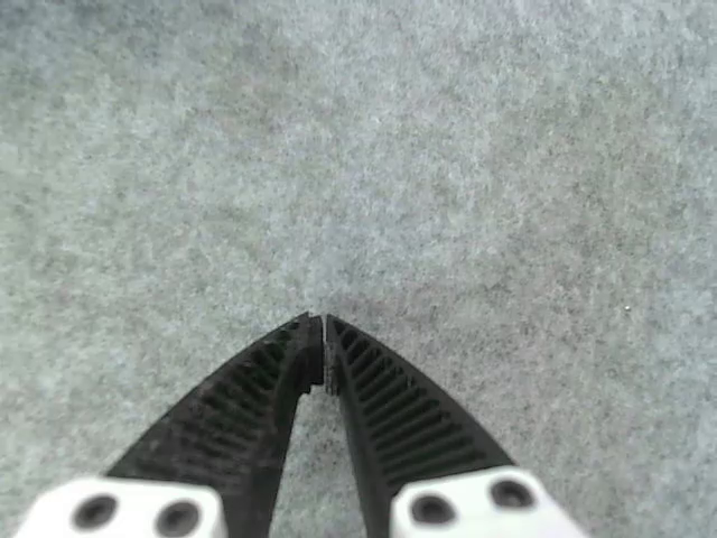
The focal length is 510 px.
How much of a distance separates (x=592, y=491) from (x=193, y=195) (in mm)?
138

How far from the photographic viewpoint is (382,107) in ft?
0.465

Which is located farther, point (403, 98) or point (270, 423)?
point (403, 98)

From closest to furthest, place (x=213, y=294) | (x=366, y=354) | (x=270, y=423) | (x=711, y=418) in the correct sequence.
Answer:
1. (x=270, y=423)
2. (x=366, y=354)
3. (x=213, y=294)
4. (x=711, y=418)

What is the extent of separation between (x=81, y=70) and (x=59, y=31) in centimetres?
1.1

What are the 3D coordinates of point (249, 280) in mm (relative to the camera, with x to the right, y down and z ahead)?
(-27, 5, 134)

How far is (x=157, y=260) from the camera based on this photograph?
0.131m

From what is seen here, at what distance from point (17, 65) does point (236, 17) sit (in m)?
0.057

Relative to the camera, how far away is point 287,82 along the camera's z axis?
13.8cm

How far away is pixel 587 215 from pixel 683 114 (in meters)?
0.046

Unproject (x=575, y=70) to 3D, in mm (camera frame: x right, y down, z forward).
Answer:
(66, -57, 152)

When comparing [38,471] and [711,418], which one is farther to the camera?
[711,418]

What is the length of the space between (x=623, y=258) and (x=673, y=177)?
31 millimetres

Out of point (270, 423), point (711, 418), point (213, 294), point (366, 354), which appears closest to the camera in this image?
point (270, 423)

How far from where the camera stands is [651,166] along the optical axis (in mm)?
154

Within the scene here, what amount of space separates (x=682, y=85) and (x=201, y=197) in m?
0.149

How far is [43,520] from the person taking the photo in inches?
2.53

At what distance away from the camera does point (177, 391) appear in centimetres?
13.0

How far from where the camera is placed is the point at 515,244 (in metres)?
0.146

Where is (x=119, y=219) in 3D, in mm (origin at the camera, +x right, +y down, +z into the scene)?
(-59, -11, 130)

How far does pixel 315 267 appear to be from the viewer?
5.39 inches

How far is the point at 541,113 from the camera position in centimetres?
14.9

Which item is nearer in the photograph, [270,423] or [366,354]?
[270,423]
